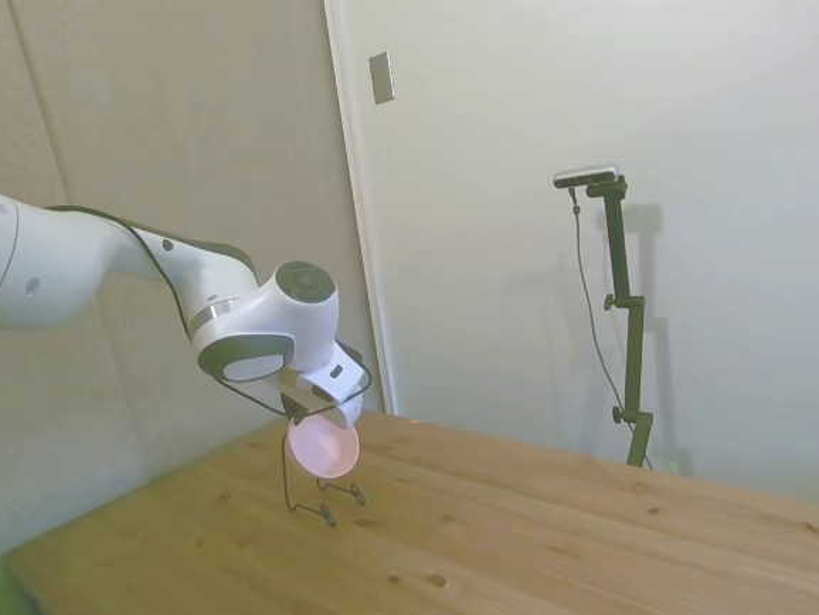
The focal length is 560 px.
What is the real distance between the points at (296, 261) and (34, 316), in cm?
27.6
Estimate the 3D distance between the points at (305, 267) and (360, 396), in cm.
21.9
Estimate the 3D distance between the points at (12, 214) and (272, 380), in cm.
42.8
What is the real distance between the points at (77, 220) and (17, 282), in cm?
9.8
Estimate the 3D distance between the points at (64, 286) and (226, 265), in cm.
22.6
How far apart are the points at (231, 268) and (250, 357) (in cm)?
12.3
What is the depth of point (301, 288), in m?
0.631
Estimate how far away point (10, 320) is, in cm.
45.2
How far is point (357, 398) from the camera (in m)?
0.783
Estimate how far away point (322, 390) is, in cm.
73.6
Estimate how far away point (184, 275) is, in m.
0.663
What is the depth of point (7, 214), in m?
0.437
